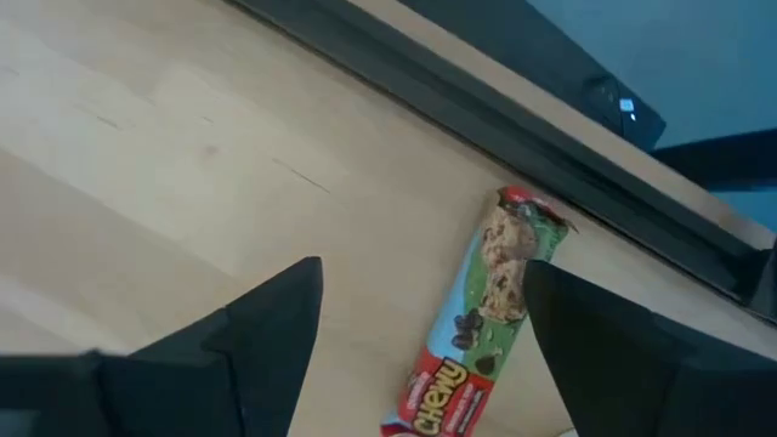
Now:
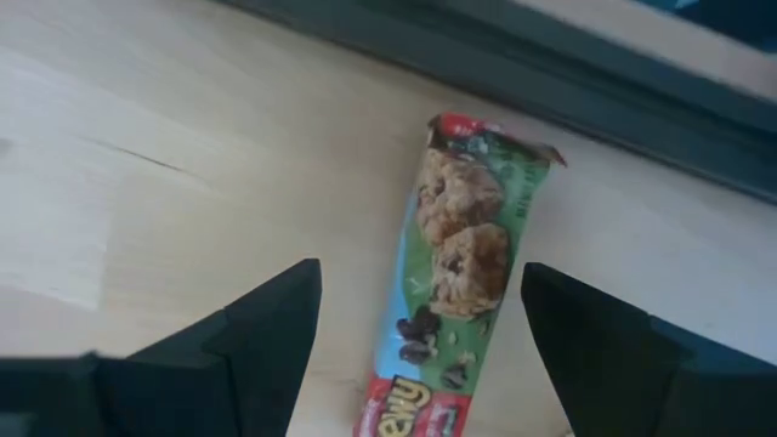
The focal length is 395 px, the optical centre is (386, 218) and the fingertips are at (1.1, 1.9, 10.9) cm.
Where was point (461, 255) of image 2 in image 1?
[506, 277]
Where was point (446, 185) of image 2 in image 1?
[504, 230]
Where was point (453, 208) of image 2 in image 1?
[506, 245]
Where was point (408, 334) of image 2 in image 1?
[461, 327]
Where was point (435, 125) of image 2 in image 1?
[501, 192]
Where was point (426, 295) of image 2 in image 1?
[477, 301]
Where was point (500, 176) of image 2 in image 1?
[537, 232]
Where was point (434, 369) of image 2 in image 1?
[472, 357]
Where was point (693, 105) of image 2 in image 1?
[662, 212]
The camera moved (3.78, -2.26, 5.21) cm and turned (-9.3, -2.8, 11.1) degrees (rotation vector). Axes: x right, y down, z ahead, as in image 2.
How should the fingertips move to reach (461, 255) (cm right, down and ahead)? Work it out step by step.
Same point in image 1: (506, 277)
Lens distortion: small
Without the rotation = (506, 277) rotated by (9.3, 2.8, -11.1) degrees = (530, 187)
Shift in x = 530 - 461 = 69 px
Pixels from centre = 530 - 386 = 144 px
Depth = (focal length * move right - pixels from centre * move ahead) / shift = (395 * 3.78 - 144 * 5.21) / 69 = (1493.1 - 750.24) / 69 = 742.86 / 69 = 10.8 cm
Right of the camera = (x - centre x) * depth / focal length = (461 - 386) * 10.8 / 395 = 2.1 cm
Down from the camera = (y - centre y) * depth / focal length = (255 - 218) * 10.8 / 395 = 1.0 cm
Offset = (right, down, depth) - fingertips = (2.1, 1.0, 10.8) - (1.1, 1.9, 10.9) = (1.0, -0.9, -0.1) cm
If I closed now, would that point be between the fingertips? yes
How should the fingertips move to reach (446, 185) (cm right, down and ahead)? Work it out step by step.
Same point in image 1: (504, 230)
Lens distortion: small
Without the rotation = (504, 230) rotated by (9.3, 2.8, -11.1) degrees = (521, 140)
Shift in x = 521 - 446 = 75 px
Pixels from centre = 521 - 386 = 135 px
Depth = (focal length * move right - pixels from centre * move ahead) / shift = (395 * 3.78 - 135 * 5.21) / 75 = (1493.1 - 703.35) / 75 = 789.75 / 75 = 10.5 cm
Right of the camera = (x - centre x) * depth / focal length = (446 - 386) * 10.5 / 395 = 1.6 cm
Down from the camera = (y - centre y) * depth / focal length = (185 - 218) * 10.5 / 395 = -0.9 cm
Offset = (right, down, depth) - fingertips = (1.6, -0.9, 10.5) - (1.1, 1.9, 10.9) = (0.5, -2.8, -0.4) cm
If I closed now, would that point be between the fingertips? no
